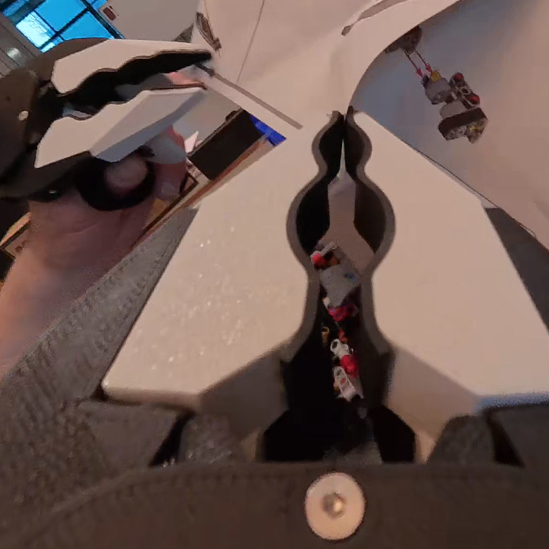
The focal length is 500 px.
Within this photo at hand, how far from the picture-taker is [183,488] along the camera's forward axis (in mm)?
58

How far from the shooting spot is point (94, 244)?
1.146 ft

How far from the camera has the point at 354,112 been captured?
0.123m

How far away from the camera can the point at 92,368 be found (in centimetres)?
7.5

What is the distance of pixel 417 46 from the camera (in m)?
0.150

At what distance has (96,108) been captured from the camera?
305mm

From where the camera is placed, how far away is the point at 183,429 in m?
0.068

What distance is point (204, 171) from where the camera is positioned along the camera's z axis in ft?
2.823
